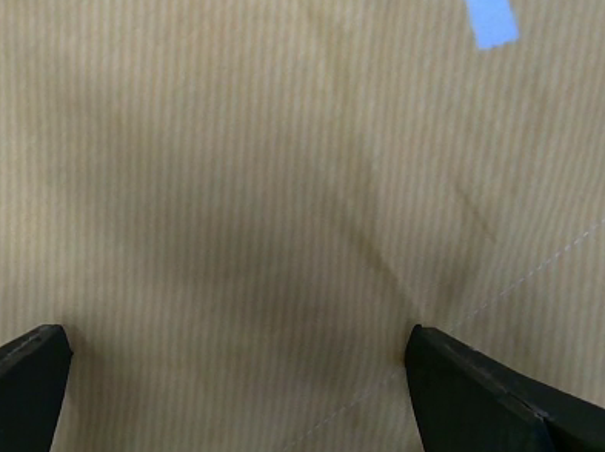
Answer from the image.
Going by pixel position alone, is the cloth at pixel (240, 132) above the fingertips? yes
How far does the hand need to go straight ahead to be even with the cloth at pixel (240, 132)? roughly 27 mm
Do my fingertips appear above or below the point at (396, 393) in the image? above
